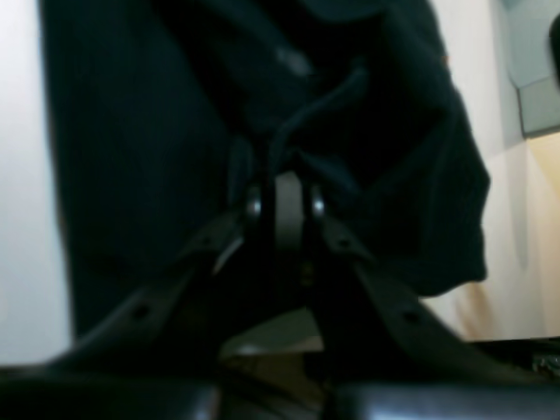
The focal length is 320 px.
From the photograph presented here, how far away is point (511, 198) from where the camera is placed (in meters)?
0.495

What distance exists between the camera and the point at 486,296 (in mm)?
385

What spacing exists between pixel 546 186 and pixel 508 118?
0.698 feet

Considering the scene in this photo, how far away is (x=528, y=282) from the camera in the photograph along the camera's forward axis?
49.4cm

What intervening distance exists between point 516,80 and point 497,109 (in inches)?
6.26

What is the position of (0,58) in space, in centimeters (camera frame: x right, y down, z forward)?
(-10.1, -5.5, 11.1)

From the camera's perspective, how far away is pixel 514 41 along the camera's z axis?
626 millimetres

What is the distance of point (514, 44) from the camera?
624mm

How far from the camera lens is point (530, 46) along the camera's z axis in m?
0.607

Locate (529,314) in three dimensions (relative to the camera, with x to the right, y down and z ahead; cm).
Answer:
(37.9, 15.9, 48.2)

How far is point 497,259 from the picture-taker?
42.0 cm

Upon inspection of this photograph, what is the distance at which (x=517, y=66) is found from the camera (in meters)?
0.616

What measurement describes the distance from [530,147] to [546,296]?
274mm

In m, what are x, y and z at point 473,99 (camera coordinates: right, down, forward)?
(0.276, -0.158, 0.455)

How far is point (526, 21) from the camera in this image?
24.40 inches

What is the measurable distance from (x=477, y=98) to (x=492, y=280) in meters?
0.259
